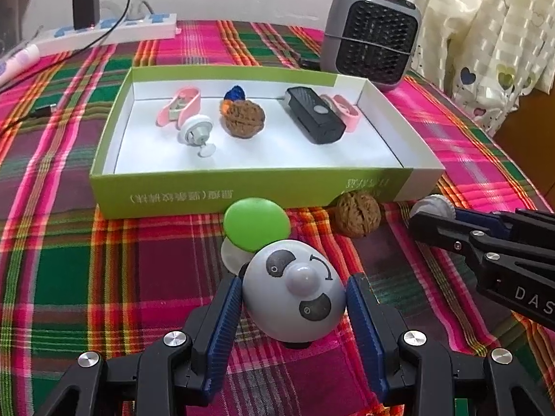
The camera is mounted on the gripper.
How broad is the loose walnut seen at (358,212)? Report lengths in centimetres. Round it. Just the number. 3
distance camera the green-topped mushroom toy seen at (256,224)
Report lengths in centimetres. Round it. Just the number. 15
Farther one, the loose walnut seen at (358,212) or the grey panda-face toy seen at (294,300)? loose walnut
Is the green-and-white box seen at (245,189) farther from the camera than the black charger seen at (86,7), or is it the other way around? black charger
